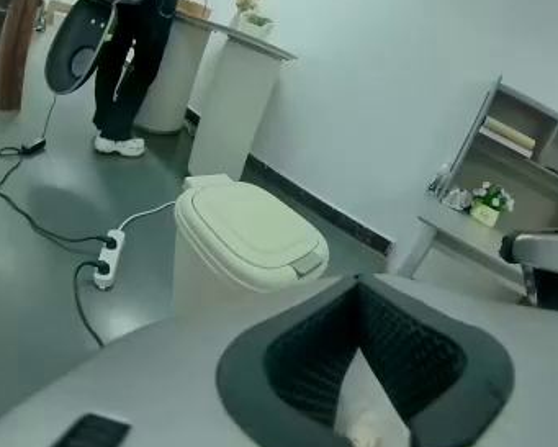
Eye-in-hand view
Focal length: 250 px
camera depth of the surface at column 238, row 23 (cm):
137
d(the surface at column 544, row 267, the surface at column 238, row 23) (cm):
193
larger camera distance the surface at column 544, row 267 or the surface at column 475, row 198:
surface at column 475, row 198
the surface at column 236, row 82 distance from the surface at column 297, row 15 (cm):
69
estimated depth of the surface at column 200, row 146 (cm):
127
farther item, the surface at column 297, row 15 vs the surface at column 463, row 72:
surface at column 297, row 15
range to the surface at column 236, row 82 (cm):
107
